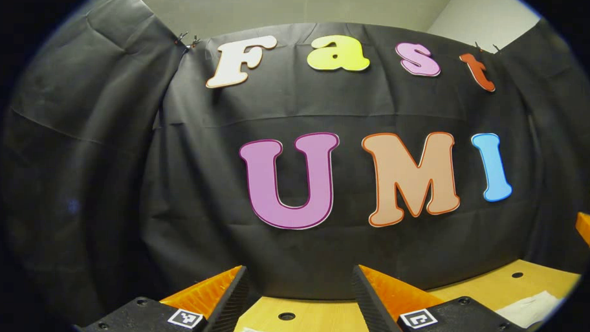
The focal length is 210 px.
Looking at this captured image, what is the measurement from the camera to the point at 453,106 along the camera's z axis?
0.582 metres

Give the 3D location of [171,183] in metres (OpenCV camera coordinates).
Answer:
(-0.453, 0.065, 0.658)

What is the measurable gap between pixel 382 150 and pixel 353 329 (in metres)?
0.596

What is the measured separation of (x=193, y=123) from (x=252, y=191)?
1.207 feet

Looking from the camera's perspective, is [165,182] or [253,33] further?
[253,33]

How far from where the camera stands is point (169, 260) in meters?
0.582

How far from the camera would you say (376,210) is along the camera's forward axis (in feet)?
1.818

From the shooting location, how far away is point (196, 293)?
0.082m

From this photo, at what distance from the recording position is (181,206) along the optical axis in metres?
0.638

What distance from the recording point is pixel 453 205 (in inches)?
20.25

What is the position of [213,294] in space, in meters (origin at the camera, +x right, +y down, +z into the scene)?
(-0.045, 0.078, 0.086)

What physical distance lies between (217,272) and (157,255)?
0.246 m

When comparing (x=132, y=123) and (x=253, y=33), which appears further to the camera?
(x=253, y=33)

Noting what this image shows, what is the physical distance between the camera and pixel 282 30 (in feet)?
2.535

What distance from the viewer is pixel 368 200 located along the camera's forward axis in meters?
0.564

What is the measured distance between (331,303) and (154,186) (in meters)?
0.790

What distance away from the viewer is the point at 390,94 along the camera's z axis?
0.618 meters

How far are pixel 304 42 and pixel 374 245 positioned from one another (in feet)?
2.958

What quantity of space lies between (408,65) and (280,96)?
0.524 meters

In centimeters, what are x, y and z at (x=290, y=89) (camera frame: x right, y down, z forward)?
(-1.8, -29.7, 66.6)

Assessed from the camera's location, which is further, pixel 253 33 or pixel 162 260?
pixel 253 33
